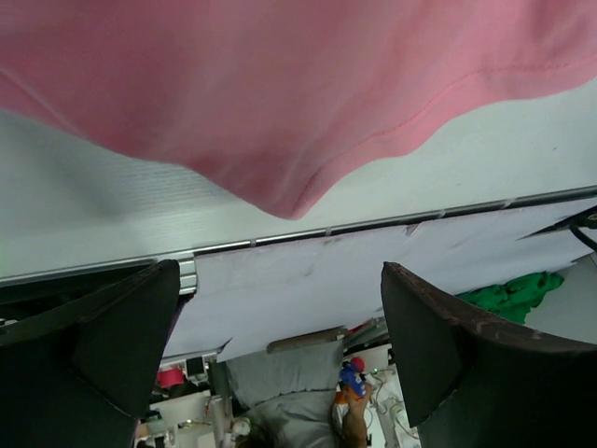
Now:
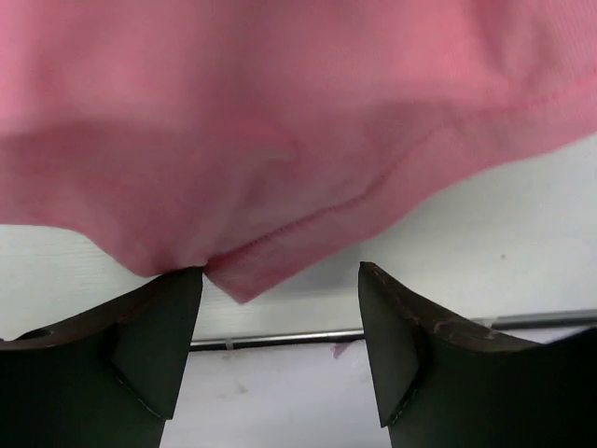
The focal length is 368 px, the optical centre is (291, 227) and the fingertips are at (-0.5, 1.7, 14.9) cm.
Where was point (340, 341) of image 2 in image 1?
[411, 222]
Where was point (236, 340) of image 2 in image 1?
[334, 228]
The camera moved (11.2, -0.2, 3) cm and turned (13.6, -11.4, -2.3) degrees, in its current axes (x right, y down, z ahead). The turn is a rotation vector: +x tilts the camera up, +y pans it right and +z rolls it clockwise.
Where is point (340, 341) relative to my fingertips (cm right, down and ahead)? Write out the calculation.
Match in image 1: (411, 222)
Lens distortion: small
Without the rotation = (411, 222) rotated by (-13.6, 11.4, 2.3) degrees = (502, 322)
Parallax in x = 502 − 340 = 162 px
Pixels from centre = 502 − 291 = 211 px
Depth = (focal length × move right − pixels from centre × move ahead) ÷ parallax = (368 × 11.2 − 211 × 3) ÷ 162 = (4121.6 − 633) ÷ 162 = 3488.6 ÷ 162 = 21.5 cm
Right of the camera = (x − centre x) × depth ÷ focal length = (340 − 291) × 21.5 ÷ 368 = 2.9 cm
Down from the camera = (y − centre y) × depth ÷ focal length = (341 − 227) × 21.5 ÷ 368 = 6.7 cm
Offset = (right, down, depth) − fingertips = (2.9, 6.7, 21.5) − (-0.5, 1.7, 14.9) = (3.4, 5.0, 6.6) cm
Between the fingers? no
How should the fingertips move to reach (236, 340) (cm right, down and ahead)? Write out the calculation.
Match in image 1: (334, 228)
Lens distortion: small
Without the rotation = (334, 228) rotated by (-13.6, 11.4, 2.3) degrees = (412, 323)
Parallax in x = 412 − 236 = 176 px
Pixels from centre = 412 − 291 = 121 px
Depth = (focal length × move right − pixels from centre × move ahead) ÷ parallax = (368 × 11.2 − 121 × 3) ÷ 176 = (4121.6 − 363) ÷ 176 = 3758.6 ÷ 176 = 21.4 cm
Right of the camera = (x − centre x) × depth ÷ focal length = (236 − 291) × 21.4 ÷ 368 = -3.2 cm
Down from the camera = (y − centre y) × depth ÷ focal length = (340 − 227) × 21.4 ÷ 368 = 6.6 cm
Offset = (right, down, depth) − fingertips = (-3.2, 6.6, 21.4) − (-0.5, 1.7, 14.9) = (-2.7, 4.9, 6.5) cm
Between the fingers? no
